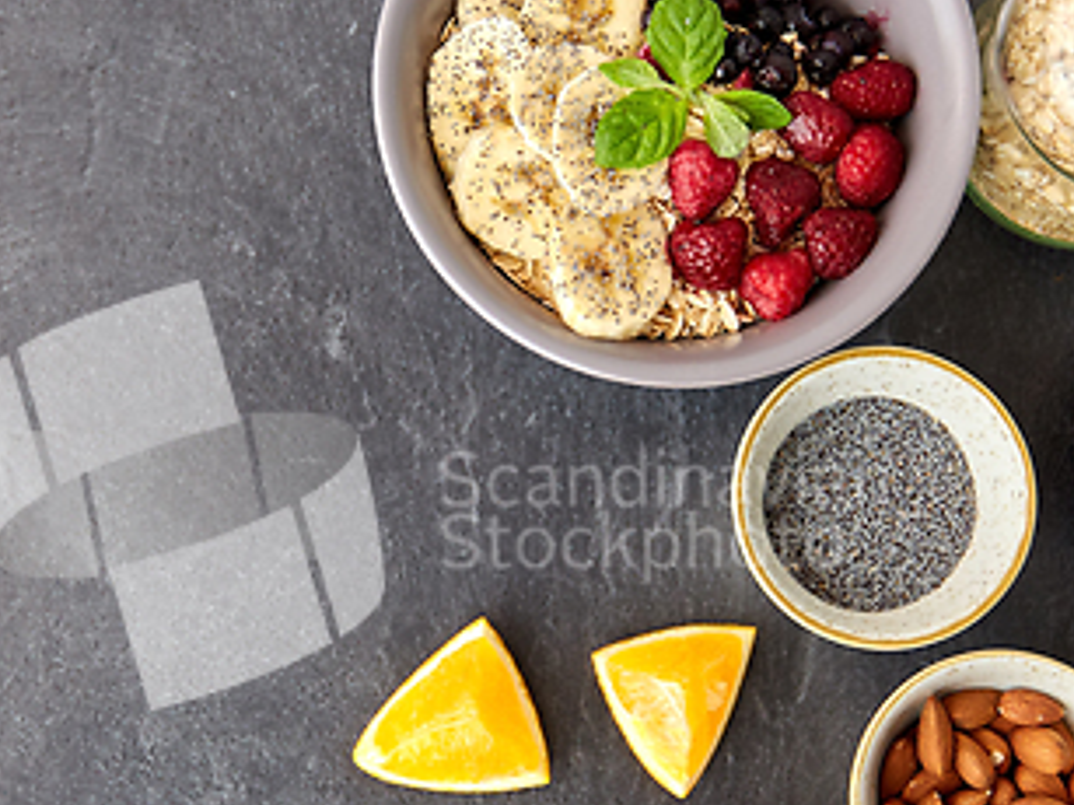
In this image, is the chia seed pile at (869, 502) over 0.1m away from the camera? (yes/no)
yes

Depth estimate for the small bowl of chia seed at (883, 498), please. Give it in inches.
13.3in

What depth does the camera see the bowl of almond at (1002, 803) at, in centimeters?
33.0cm

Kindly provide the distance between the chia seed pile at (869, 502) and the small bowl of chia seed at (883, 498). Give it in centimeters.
0.3cm

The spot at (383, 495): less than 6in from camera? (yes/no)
no

